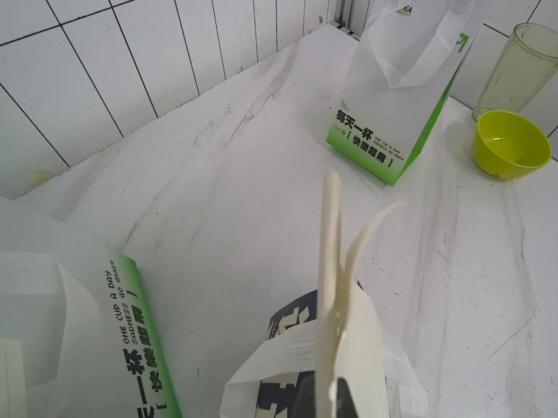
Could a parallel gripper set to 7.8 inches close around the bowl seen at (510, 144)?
yes
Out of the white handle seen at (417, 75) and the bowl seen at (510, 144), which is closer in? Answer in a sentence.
That's the white handle.
